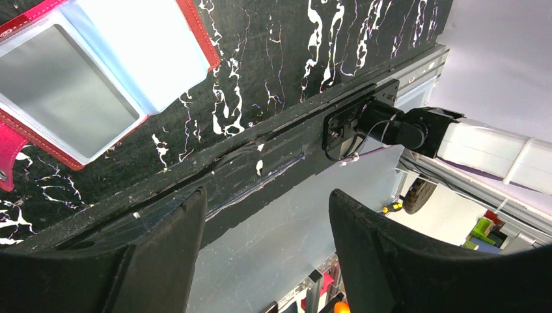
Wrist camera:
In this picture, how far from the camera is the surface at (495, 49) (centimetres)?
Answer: Approximately 54.4cm.
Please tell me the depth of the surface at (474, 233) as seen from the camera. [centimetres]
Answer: Roughly 272.9cm.
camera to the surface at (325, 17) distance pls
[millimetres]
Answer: Maybe 335mm.
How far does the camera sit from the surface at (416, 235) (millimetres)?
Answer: It's 84mm away.
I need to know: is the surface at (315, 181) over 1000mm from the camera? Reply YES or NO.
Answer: NO
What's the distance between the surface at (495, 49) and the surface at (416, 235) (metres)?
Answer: Roughly 0.652m.
